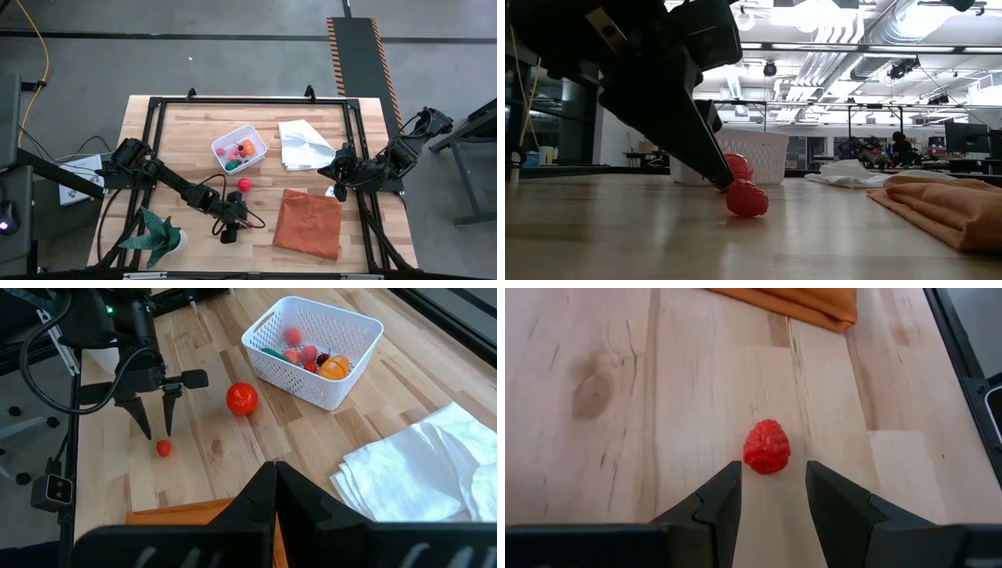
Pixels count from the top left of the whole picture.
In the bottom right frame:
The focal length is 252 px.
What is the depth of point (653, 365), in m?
0.137
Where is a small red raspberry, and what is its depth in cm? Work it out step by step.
Pixel: (766, 447)
Endpoints: (766, 419), (766, 474)
Size in the image = 474 - 419 = 55 px
True size ~ 2.8 cm
Distance from the camera = focal length * true size / size in the image = 252 * 2.8 / 55 = 12.8 cm
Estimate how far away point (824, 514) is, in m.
0.084
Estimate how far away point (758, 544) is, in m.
0.118
